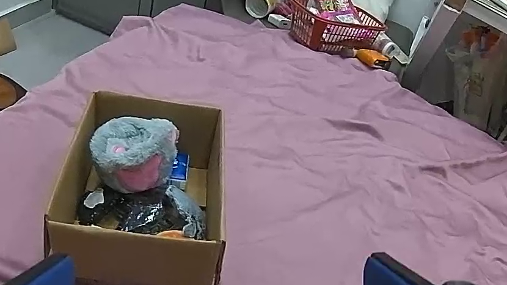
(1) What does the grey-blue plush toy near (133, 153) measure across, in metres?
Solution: Approximately 0.090 metres.
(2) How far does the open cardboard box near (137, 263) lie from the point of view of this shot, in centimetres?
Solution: 38.7 centimetres, roughly.
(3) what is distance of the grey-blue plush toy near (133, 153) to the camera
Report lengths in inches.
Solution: 17.6 inches.
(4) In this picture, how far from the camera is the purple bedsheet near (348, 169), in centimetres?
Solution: Somewhere near 61.2 centimetres.
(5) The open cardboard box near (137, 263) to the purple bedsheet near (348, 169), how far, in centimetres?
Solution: 34.3 centimetres
